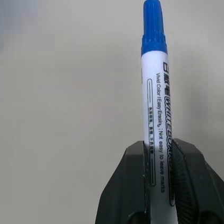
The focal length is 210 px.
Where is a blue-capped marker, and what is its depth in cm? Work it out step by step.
Location: (156, 106)
Edge pixels: (143, 128), (171, 127)
Size in the image = sqrt((171 - 143)^2 + (128 - 127)^2) = 28 px
True size: about 1.2 cm
Depth = focal length * true size / size in the image = 210 * 1.2 / 28 = 9.0 cm
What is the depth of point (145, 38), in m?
0.10
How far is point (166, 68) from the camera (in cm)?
9.5
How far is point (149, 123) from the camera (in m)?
0.09
